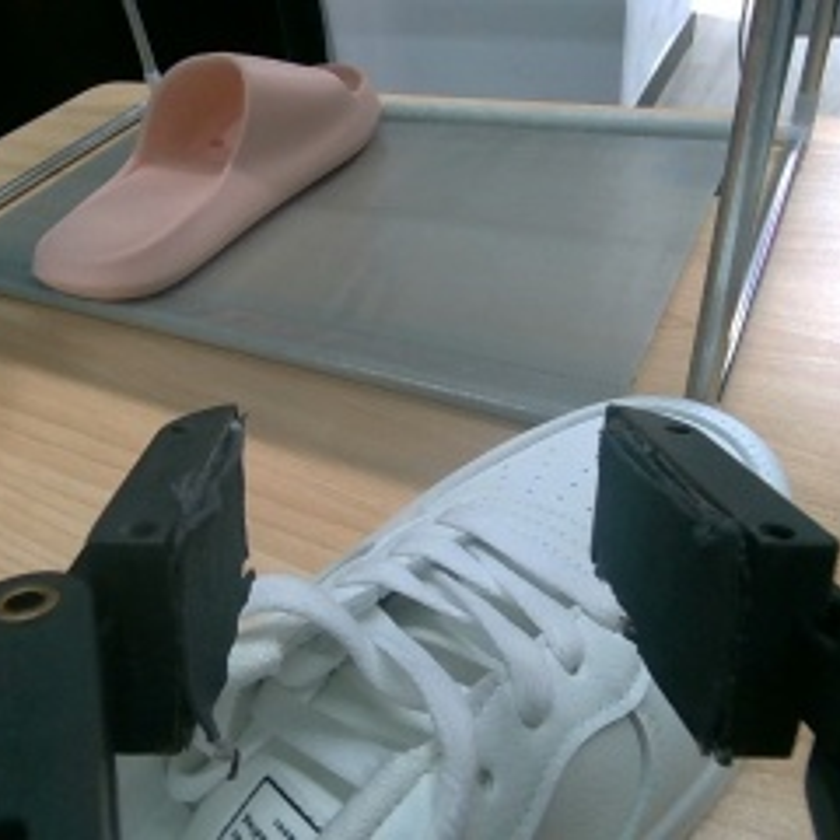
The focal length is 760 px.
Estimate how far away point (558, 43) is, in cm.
161.7
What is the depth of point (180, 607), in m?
0.073
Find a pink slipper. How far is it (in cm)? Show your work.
Position in the image: (257, 120)
Edges: (37, 275), (323, 68)
Size in the image = √((323 - 37)² + (275 - 68)²) = 353 px
Actual size ≈ 20.6 cm
Distance from the camera = focal length × actual size / size in the image = 760 × 20.6 / 353 = 44.4 cm
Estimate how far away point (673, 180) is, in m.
0.399
